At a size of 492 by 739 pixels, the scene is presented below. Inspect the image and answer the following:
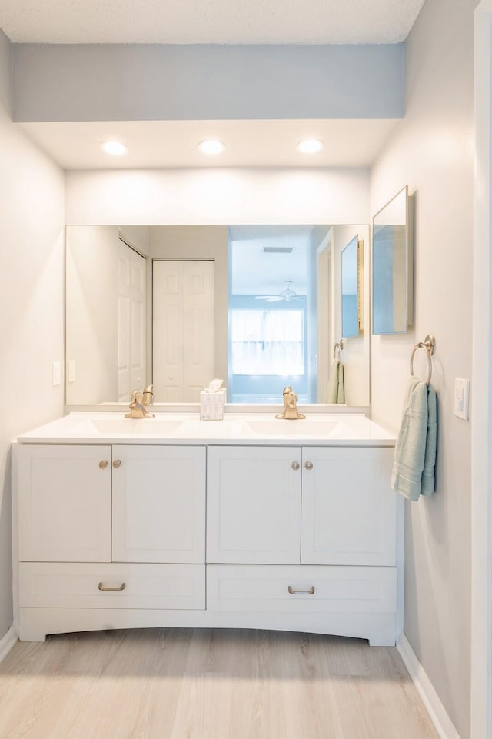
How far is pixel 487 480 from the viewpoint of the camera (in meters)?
1.25

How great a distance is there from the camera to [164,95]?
6.34 feet

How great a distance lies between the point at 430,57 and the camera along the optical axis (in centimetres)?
164

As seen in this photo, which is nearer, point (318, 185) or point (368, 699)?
point (368, 699)

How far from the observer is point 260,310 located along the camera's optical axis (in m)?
2.47

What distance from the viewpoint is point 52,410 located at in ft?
7.73

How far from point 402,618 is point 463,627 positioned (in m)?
0.61

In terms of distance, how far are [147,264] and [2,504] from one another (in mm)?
1307

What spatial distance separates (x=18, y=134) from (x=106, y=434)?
1.31 m

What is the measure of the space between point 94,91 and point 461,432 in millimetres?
1888

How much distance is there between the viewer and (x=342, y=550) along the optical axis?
1923 millimetres

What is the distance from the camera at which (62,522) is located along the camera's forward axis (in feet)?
6.41

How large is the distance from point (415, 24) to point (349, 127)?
40 centimetres

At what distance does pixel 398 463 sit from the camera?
1678 millimetres

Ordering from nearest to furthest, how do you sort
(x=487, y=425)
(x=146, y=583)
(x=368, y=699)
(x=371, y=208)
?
(x=487, y=425), (x=368, y=699), (x=146, y=583), (x=371, y=208)

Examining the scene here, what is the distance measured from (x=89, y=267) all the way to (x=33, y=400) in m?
0.76

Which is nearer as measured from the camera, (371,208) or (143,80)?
(143,80)

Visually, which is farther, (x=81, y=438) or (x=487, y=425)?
(x=81, y=438)

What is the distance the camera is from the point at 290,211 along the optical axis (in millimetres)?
2439

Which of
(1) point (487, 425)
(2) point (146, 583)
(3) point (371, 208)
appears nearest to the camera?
(1) point (487, 425)

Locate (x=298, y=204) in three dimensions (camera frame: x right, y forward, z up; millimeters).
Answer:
(269, 2441, 840)

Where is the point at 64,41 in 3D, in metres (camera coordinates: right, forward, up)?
(-0.73, 1.91, 1.31)

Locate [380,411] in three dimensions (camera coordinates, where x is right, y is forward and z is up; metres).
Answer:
(0.64, 2.29, -0.20)
